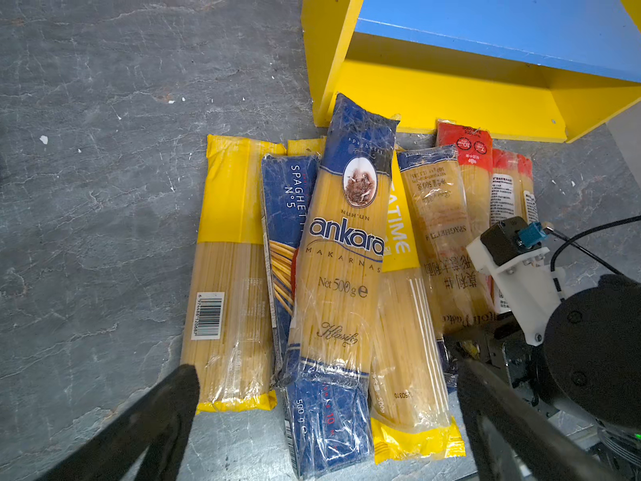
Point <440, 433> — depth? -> Point <440, 433> sits 0.233 m from the camera.
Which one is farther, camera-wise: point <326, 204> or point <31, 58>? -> Of point <326, 204> and point <31, 58>, the one sitting further away is point <31, 58>.
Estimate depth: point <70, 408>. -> The range from the camera to point <70, 408> is 0.236 m.
